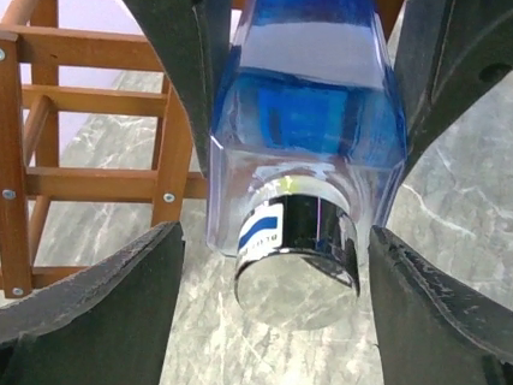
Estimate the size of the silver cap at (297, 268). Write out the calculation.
Real size ≈ 3.7 cm
Edges: (297, 195), (297, 329)
Size in the image = 329 - 195 = 134 px
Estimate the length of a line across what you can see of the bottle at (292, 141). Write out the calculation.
Real size ≈ 5.8 cm
Edges: (210, 138), (405, 146)
Size in the image = √((405 - 210)² + (146 - 138)²) = 195 px
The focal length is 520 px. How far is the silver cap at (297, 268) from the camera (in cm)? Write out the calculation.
Distance from the camera = focal length × real size / size in the image = 520 × 3.7 / 134 = 14.4 cm
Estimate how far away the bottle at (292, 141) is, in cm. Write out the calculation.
Distance from the camera = focal length × real size / size in the image = 520 × 5.8 / 195 = 15.5 cm
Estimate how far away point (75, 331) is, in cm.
7.7
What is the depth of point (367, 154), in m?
0.155
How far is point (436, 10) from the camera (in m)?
0.154
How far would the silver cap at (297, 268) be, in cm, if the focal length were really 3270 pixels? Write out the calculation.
Distance from the camera = focal length × real size / size in the image = 3270 × 3.7 / 134 = 90.3 cm
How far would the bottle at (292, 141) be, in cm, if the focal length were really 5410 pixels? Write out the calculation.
Distance from the camera = focal length × real size / size in the image = 5410 × 5.8 / 195 = 160.9 cm
